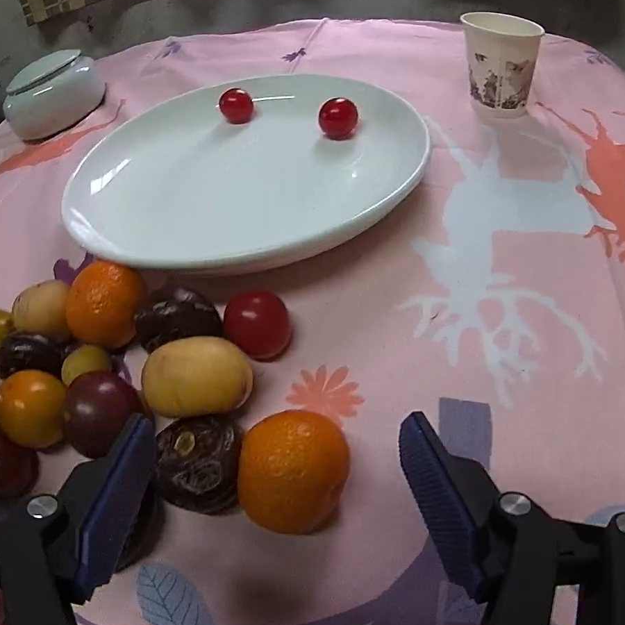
<question>If the robot must leave behind whichever item appears nearer the bottom of the photo, which of the paper cup or the orange at (294,460) does it take?</question>
<answer>the paper cup</answer>
<question>As the camera sees it, on which side, right or left, is the paper cup free to be touched without a sideways swipe also catching the orange at (294,460)?</question>
<answer>right</answer>
<question>To crop this photo so the paper cup is cut out but the dark fruit at (198,451) stays in, which side should be trimmed: left or right?</question>
<answer>right</answer>
<question>Hit the dark fruit at (198,451) from its left side, as seen in the image: would it move toward the picture's middle?</question>
<answer>yes</answer>
<question>If a depth image from this camera shows near things brighter, would the paper cup appear darker than the dark fruit at (198,451)?</question>
<answer>yes</answer>
<question>If a pan meant to centre the white oval plate at (179,190) went the right way but far too far, which edge of the view would the white oval plate at (179,190) drift toward, left or right?</question>
<answer>right</answer>
